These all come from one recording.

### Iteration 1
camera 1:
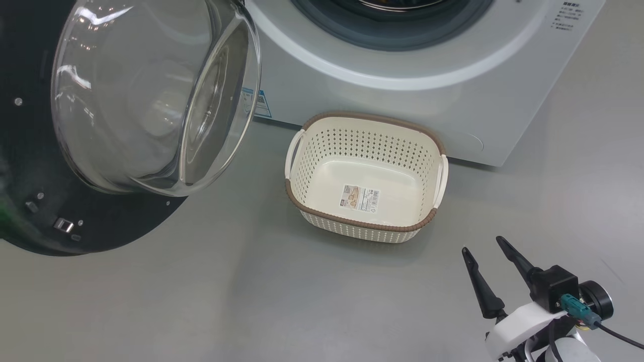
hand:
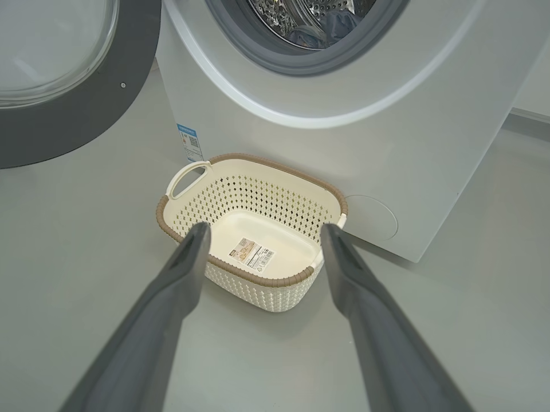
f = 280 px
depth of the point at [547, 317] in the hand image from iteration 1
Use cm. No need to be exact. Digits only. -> 45
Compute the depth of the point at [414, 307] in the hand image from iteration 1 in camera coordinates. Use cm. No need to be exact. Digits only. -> 46

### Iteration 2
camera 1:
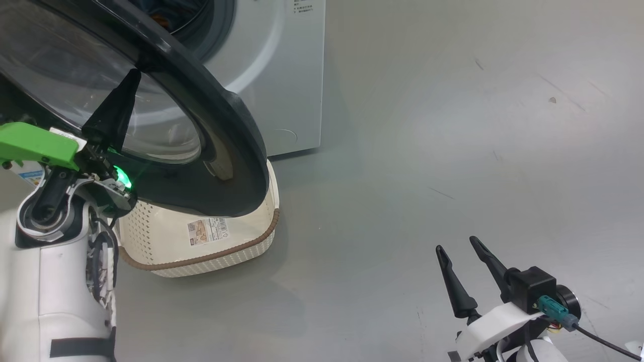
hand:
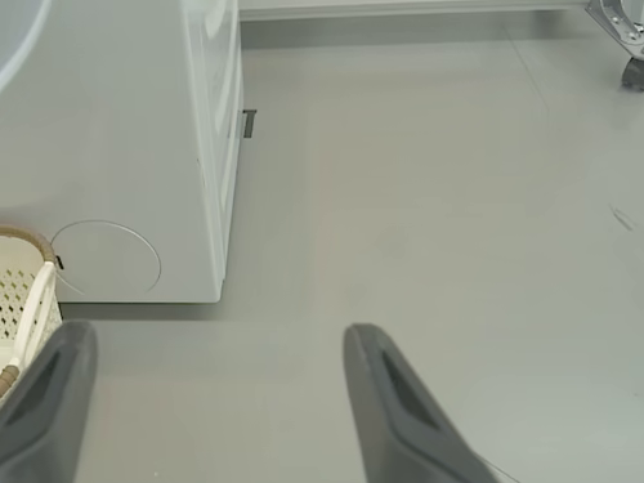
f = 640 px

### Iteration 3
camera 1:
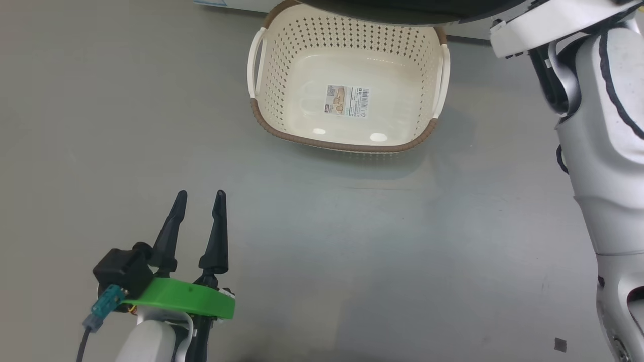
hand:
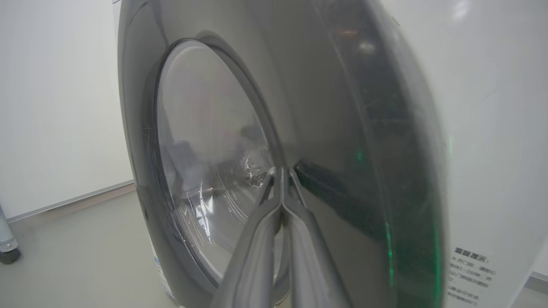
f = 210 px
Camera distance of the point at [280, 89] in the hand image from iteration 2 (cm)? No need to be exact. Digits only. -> 97
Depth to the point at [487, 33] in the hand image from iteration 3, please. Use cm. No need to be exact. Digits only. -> 10
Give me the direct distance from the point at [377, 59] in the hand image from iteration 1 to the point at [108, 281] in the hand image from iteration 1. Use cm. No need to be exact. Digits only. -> 54
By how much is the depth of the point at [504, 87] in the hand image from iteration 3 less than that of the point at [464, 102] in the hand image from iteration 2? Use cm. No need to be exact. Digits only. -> 85
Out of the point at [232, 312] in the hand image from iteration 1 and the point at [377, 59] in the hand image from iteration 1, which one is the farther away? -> point at [232, 312] in the hand image from iteration 1
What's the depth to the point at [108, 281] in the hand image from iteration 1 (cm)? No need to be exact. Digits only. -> 48
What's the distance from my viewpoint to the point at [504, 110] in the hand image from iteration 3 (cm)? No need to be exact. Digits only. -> 11
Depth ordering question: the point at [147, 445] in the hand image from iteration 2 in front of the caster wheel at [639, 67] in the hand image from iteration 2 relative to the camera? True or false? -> true
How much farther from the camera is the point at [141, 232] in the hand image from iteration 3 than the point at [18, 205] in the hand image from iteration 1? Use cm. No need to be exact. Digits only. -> 11
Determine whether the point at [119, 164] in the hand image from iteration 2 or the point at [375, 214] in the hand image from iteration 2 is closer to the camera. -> point at [119, 164] in the hand image from iteration 2
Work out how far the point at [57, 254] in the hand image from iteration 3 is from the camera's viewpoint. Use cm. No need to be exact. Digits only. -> 62
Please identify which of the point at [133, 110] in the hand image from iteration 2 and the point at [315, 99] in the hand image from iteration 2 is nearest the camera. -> point at [133, 110] in the hand image from iteration 2
